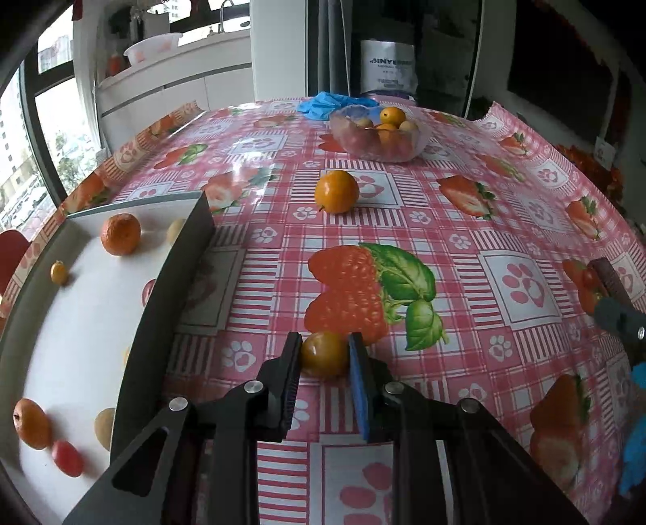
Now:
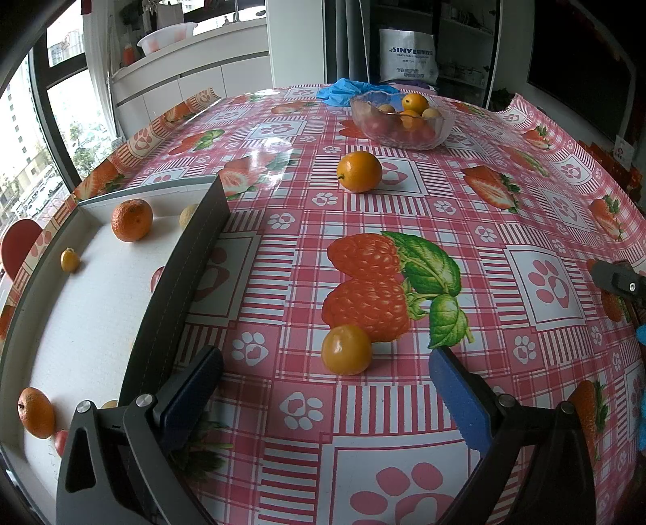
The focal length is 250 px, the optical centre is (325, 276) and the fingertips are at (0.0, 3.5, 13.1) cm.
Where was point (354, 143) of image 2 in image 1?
[333, 157]
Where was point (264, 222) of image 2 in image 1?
[248, 236]
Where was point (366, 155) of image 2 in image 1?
[343, 174]
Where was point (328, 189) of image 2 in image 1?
[309, 203]
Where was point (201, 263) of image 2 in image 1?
[189, 276]
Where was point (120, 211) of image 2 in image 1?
[109, 226]
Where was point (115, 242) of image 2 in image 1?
[105, 256]
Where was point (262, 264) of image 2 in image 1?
[247, 276]
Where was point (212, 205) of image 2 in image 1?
[199, 220]
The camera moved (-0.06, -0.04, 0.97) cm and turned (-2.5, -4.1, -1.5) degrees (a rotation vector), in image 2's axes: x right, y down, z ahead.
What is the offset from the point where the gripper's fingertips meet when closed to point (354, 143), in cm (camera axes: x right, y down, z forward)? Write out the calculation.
Same point in image 1: (333, 157)
Lens distortion: too large to triangulate
Depth ≈ 25.2 cm
Right of the camera ≈ 3.2 cm
Down from the camera ≈ -15.0 cm
From the fingertips = (right, down, depth) − fingertips = (3.2, -15.0, 25.2) − (0.0, 3.5, 13.1) = (3.2, -18.5, 12.1) cm
Between the fingers? no
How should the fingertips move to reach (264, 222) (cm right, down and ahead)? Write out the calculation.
Same point in image 1: (248, 236)
Lens distortion: small
With the camera's turn undone = (248, 236) rotated by (2.5, 4.1, 1.5) degrees = (268, 224)
Shift in x = 268 − 264 = 4 px, too small to triangulate
Depth ≈ 17.2 cm
Right of the camera ≈ -4.4 cm
Down from the camera ≈ -3.8 cm
From the fingertips = (right, down, depth) − fingertips = (-4.4, -3.8, 17.2) − (0.0, 3.5, 13.1) = (-4.4, -7.3, 4.1) cm
Between the fingers? no
